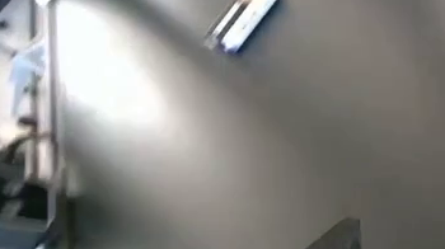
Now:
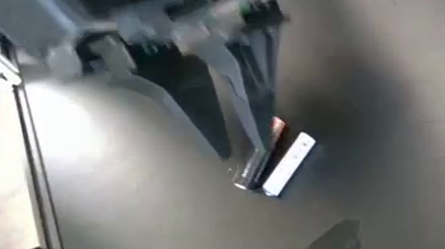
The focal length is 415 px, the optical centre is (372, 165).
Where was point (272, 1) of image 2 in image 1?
out of view
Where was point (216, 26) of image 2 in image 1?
out of view
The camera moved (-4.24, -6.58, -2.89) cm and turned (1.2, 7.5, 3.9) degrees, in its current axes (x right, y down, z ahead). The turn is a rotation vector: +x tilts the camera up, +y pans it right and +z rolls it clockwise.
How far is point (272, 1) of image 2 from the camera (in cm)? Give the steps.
Match in image 1: out of view, so can't triangulate
Depth by eye ≈ 22.3 cm
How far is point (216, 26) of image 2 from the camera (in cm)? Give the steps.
Match in image 1: out of view, so can't triangulate
Depth by eye ≈ 20.8 cm
